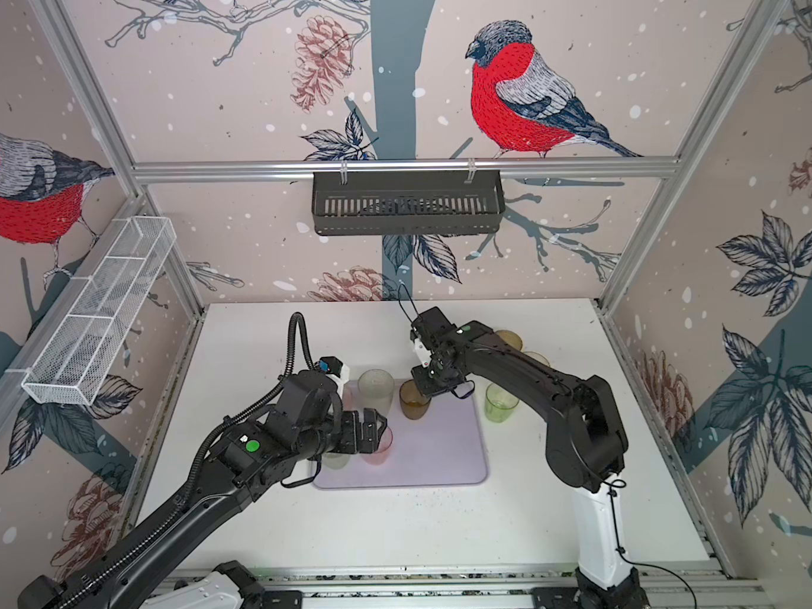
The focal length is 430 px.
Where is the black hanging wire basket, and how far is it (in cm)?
(342, 206), 94.7 cm
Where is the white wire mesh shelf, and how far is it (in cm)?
(70, 367), 71.0 cm
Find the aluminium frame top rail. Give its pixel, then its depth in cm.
(139, 165), 93.7 cm
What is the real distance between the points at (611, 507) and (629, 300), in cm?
76.1
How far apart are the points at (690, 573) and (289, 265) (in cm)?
111.2
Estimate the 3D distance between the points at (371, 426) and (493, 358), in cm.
21.0
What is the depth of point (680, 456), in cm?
97.4
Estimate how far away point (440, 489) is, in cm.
88.8
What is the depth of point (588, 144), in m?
0.932
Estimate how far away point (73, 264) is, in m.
0.801
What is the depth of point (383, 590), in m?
0.783
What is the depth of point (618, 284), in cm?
118.9
